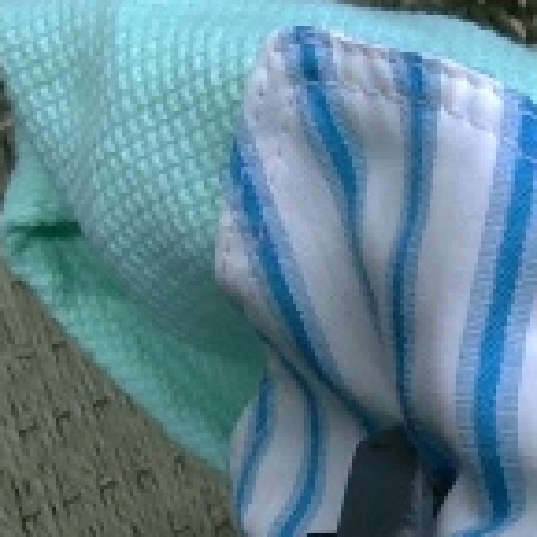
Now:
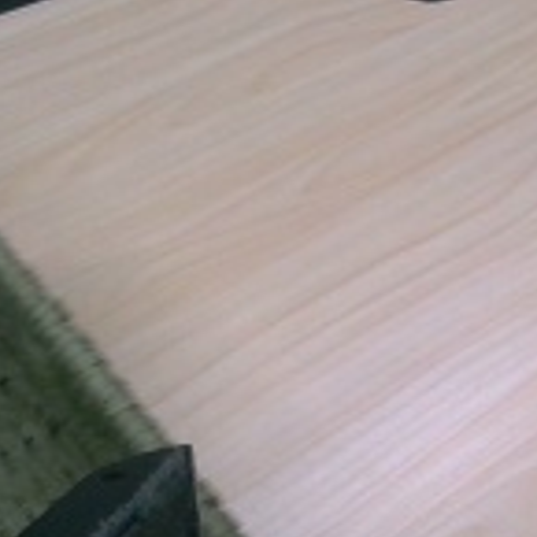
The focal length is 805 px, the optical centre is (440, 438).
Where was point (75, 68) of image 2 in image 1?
out of view
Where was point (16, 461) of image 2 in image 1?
out of view
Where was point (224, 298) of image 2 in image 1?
out of view
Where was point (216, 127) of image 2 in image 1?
out of view
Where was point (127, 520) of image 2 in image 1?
on the gripper
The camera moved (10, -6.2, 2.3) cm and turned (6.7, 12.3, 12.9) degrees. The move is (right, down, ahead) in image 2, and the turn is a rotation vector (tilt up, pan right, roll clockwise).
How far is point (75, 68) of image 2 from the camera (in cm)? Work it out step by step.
In image 1: out of view, so can't triangulate
Depth ~ 37.0 cm
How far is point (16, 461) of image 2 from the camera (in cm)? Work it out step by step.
In image 1: out of view, so can't triangulate
Depth ~ 26.2 cm
